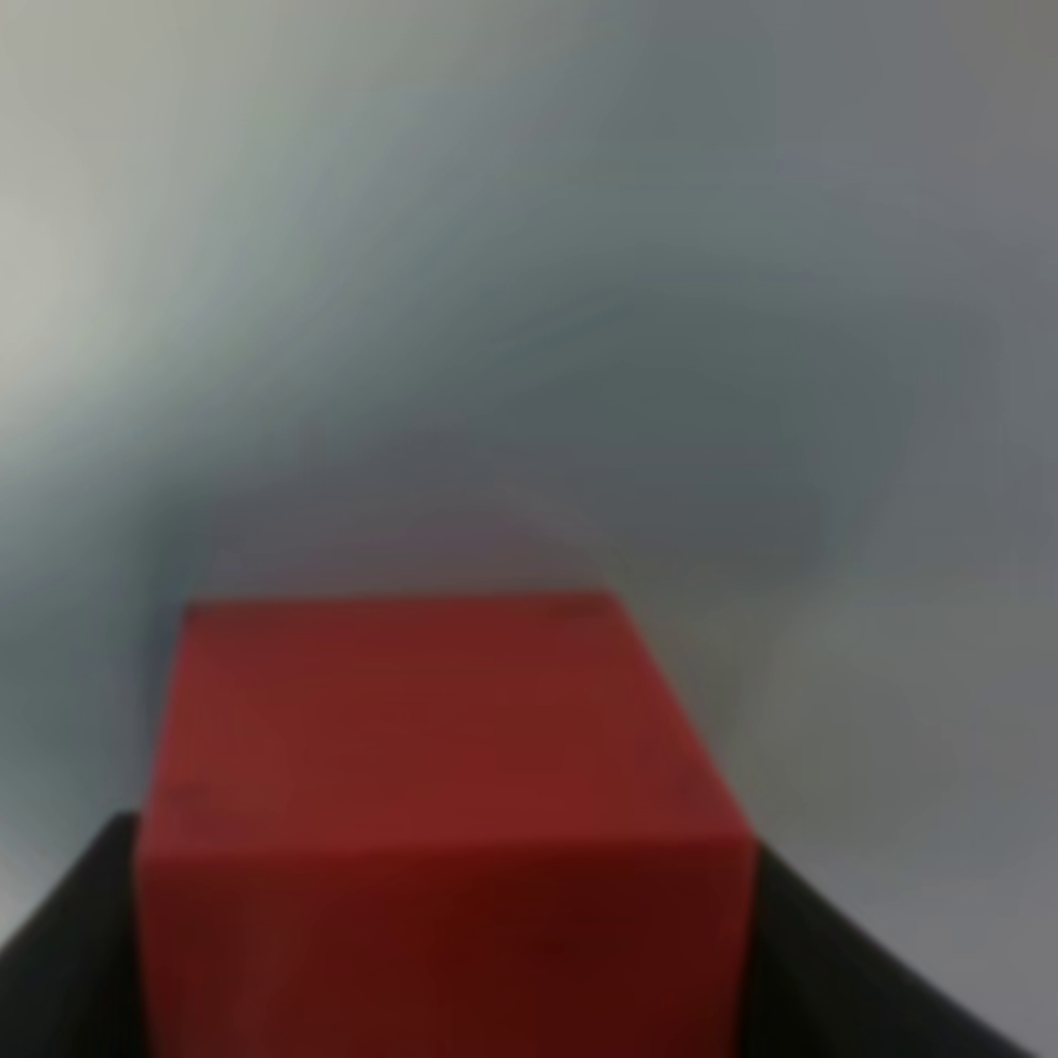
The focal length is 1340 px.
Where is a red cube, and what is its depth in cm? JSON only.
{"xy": [441, 816], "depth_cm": 10.6}
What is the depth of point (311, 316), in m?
0.129
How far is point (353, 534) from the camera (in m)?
0.136
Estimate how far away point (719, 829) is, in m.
0.105
